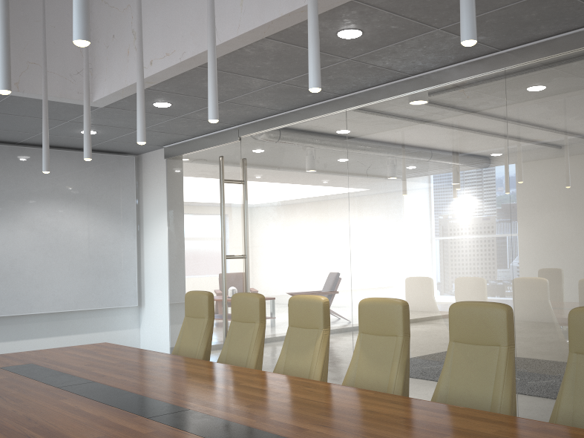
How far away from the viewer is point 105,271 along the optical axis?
1051 cm

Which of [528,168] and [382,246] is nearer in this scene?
[528,168]

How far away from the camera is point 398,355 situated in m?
4.44

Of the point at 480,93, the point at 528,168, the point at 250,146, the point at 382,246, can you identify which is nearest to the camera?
the point at 528,168

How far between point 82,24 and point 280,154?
219 inches

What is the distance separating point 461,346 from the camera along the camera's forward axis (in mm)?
4101

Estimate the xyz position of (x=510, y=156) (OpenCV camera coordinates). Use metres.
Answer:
(1.95, -0.56, 5.84)

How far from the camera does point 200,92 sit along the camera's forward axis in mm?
7111

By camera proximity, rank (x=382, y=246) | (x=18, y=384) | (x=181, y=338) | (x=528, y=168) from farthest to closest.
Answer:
(x=382, y=246) > (x=181, y=338) > (x=528, y=168) > (x=18, y=384)

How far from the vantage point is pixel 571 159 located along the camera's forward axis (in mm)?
5419

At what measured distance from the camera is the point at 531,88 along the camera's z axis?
5701 mm

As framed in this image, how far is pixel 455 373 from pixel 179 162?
688 centimetres

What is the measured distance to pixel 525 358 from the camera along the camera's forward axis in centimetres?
568

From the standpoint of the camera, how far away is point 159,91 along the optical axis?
7.02m

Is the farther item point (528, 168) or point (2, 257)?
point (2, 257)

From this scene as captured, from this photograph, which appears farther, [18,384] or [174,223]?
[174,223]

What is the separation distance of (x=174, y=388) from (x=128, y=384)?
378mm

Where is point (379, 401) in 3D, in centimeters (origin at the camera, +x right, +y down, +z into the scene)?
(49, 102, 363)

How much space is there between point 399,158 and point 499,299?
1804 millimetres

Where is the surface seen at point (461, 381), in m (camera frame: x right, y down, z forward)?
(1.05, 1.00, 4.02)

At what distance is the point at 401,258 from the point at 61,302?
5722mm

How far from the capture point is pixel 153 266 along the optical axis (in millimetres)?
10754

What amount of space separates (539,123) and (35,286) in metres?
7.46
